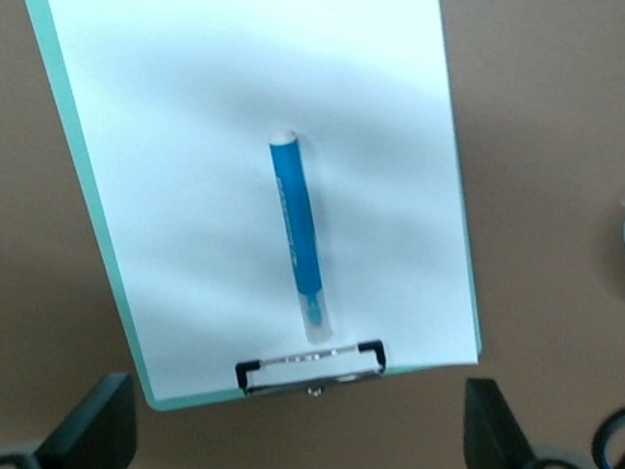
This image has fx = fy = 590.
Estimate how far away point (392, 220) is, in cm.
35.2
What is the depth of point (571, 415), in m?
0.393
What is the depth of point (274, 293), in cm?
36.2
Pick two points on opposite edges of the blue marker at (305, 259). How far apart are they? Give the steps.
True size ≈ 13.6 cm
Opposite edges: (281, 130), (321, 342)
Apparent size = √((321 − 281)² + (342 − 130)²) = 216 px
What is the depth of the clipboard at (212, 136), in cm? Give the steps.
True size ≈ 22.1 cm
Opposite edges: (74, 160), (450, 97)
Apparent size = √((450 − 74)² + (160 − 97)²) = 381 px
Distance = focal length × true size ÷ apparent size = 590 × 22.1 ÷ 381 = 34.2 cm
